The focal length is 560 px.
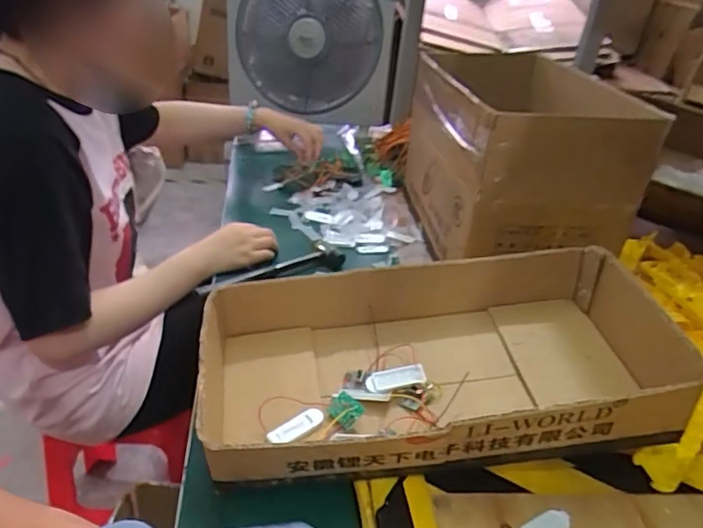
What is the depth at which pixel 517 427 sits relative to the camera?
1.498 feet

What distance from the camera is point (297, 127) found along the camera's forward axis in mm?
1144

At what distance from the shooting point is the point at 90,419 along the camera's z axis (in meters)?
0.812

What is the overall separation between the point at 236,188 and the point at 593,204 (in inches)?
27.85

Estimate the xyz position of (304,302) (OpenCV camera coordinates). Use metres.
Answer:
(-0.056, 0.045, 0.629)

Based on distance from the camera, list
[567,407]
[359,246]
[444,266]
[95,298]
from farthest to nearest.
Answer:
1. [359,246]
2. [95,298]
3. [444,266]
4. [567,407]

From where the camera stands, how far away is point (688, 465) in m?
0.537

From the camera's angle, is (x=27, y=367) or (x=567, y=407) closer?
(x=567, y=407)

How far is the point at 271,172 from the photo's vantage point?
3.935 feet

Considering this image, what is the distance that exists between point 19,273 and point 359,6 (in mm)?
919

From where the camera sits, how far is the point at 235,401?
0.597m

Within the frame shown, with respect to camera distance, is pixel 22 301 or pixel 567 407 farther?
pixel 22 301

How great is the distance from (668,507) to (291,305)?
400mm

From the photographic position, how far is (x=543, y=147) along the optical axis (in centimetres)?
68.3

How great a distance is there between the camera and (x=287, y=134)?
1168mm

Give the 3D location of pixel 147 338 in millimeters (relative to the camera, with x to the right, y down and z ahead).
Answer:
(-325, 118, 858)

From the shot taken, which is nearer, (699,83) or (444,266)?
(444,266)

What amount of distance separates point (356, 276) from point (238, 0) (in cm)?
99.4

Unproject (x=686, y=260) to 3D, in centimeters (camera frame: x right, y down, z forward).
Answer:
(51.0, 0.1, 93.3)

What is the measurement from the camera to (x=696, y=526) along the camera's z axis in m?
0.488

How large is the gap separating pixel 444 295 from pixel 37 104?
1.776 feet

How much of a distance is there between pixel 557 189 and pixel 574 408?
333 millimetres

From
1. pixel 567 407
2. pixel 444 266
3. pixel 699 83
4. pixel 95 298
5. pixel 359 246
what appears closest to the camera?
pixel 567 407
